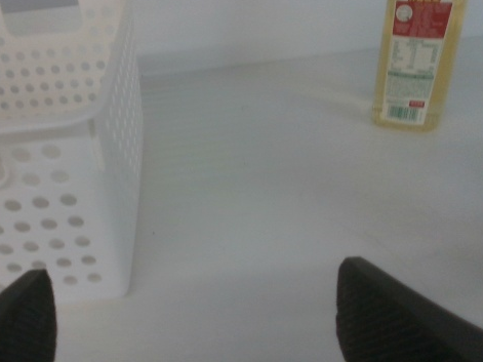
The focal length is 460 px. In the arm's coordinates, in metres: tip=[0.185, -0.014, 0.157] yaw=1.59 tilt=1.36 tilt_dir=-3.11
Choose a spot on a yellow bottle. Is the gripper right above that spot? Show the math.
Yellow bottle: at (416, 58)
Spot straight below the gripper: below the image
Offset right in the image ≈ 0.193 m
Offset up in the image ≈ 0.305 m
Image right, in the arm's axes = (cos(yaw), sin(yaw)) = (cos(1.59), sin(1.59)) = (-0.019, 1.000)
Image up, in the arm's axes = (-sin(yaw), cos(yaw)) = (-1.000, -0.019)
Move = offset right · image right + offset up · image up = 0.193 · (-0.019, 1.000) + 0.305 · (-1.000, -0.019) = (-0.309, 0.187) m
Goal = tip + move = (0.185, -0.014) + (-0.309, 0.187) = (-0.124, 0.173) m
Distance to move = √((-0.309)² + 0.187²) = 0.361 m
Lined up (within 0.02 m)? 0.361 ≥ 0.02, so no
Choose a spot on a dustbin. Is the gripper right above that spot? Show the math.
Dustbin: at (64, 147)
Spot straight below the gripper: below the image
Offset right in the image ≈ -0.064 m
Offset up in the image ≈ 0.117 m
Image right, in the arm's axes = (cos(yaw), sin(yaw)) = (cos(1.59), sin(1.59)) = (-0.019, 1.000)
Image up, in the arm's axes = (-sin(yaw), cos(yaw)) = (-1.000, -0.019)
Move = offset right · image right + offset up · image up = -0.064 · (-0.019, 1.000) + 0.117 · (-1.000, -0.019) = (-0.116, -0.066) m
Goal = tip + move = (0.185, -0.014) + (-0.116, -0.066) = (0.069, -0.080) m
Distance to move = √((-0.116)² + (-0.066)²) = 0.133 m
Lined up (within 0.02 m)? 0.133 ≥ 0.02, so no
